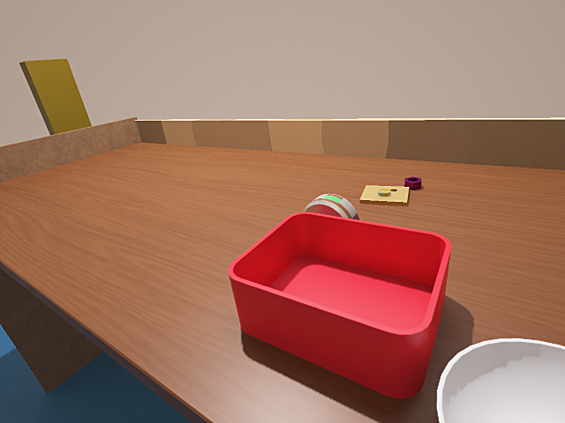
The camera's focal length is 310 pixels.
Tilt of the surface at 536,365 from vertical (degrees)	33
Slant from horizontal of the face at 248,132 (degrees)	90
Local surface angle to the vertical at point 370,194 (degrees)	90
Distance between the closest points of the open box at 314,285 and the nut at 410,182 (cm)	29.5
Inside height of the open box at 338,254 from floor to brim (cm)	7.0
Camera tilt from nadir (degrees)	65
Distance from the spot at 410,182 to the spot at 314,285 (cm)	36.4
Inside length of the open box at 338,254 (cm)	19.5
